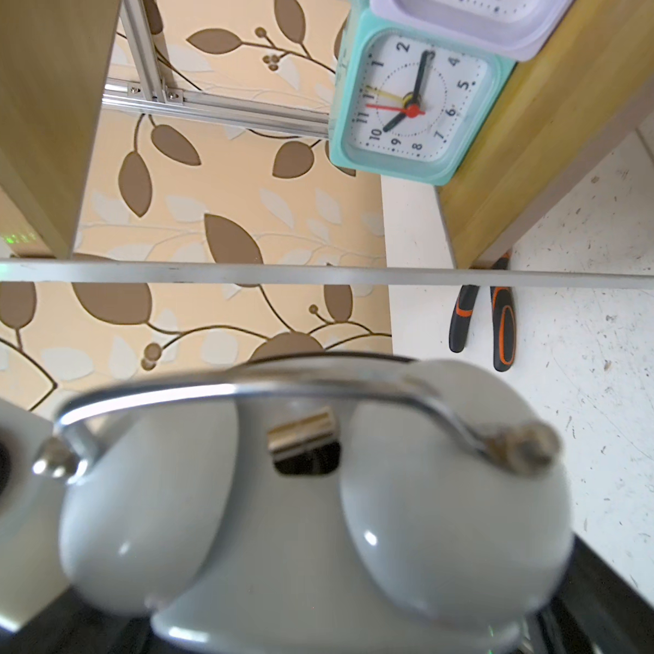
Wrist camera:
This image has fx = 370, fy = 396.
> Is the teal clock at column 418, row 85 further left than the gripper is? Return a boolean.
False
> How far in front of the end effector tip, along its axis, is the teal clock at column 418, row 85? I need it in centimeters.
9.4 cm
